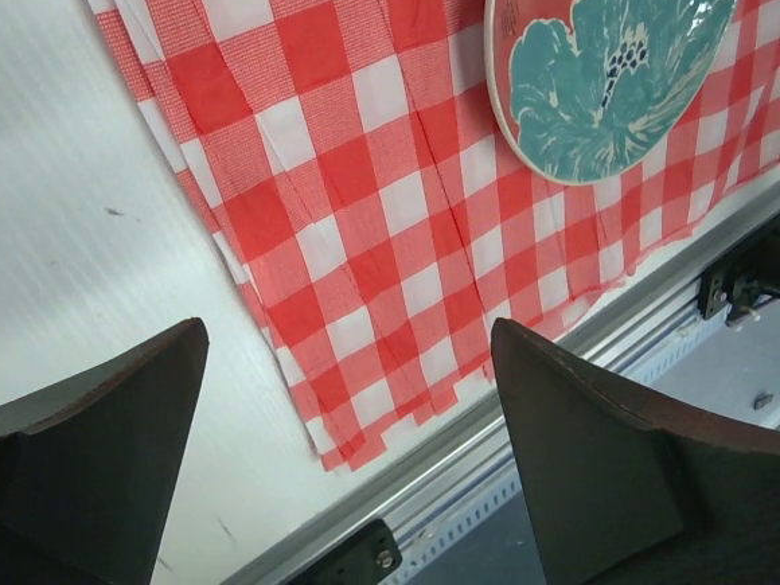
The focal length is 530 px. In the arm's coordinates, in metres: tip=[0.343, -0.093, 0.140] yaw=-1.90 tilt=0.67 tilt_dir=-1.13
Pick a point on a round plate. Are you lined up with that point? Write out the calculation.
Round plate: at (605, 30)
Going straight down, the gripper lands at: (203, 215)
Offset right in the picture ~ 0.244 m
Offset up in the picture ~ 0.079 m
Picture right, in the arm's axes = (cos(yaw), sin(yaw)) = (cos(-1.90), sin(-1.90)) = (-0.323, -0.946)
Picture up, in the arm's axes = (-sin(yaw), cos(yaw)) = (0.946, -0.323)
Move = offset right * picture right + offset up * picture up = 0.244 * (-0.323, -0.946) + 0.079 * (0.946, -0.323) = (-0.004, -0.256) m
New position = tip + move = (0.343, -0.093) + (-0.004, -0.256) = (0.339, -0.349) m
Length of the move = sqrt((-0.004)**2 + (-0.256)**2) = 0.256 m
Lined up (within 0.02 m)? 0.256 >= 0.02, so no
